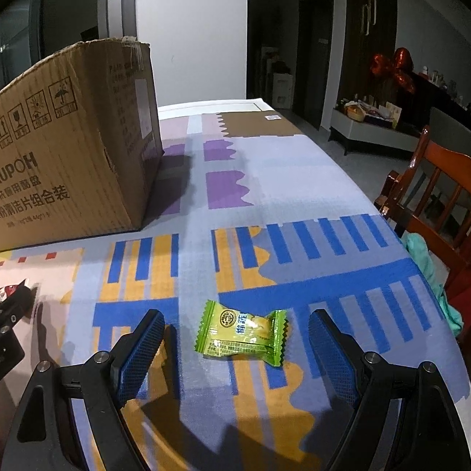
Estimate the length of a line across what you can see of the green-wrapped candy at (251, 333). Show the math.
Physical size ≈ 4.6 cm
Edges: (198, 327), (284, 338)
Size in pixels = √((284 − 198)² + (338 − 327)²) = 87 px
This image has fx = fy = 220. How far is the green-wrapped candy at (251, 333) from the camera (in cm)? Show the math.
Depth = focal length × physical size ÷ size in pixels = 220 × 4.6 ÷ 87 = 11.6 cm
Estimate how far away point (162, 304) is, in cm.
13.1
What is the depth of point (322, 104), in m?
2.078
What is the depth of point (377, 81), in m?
1.482
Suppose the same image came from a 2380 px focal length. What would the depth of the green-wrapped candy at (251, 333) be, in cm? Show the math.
Depth = focal length × physical size ÷ size in pixels = 2380 × 4.6 ÷ 87 = 125.8 cm
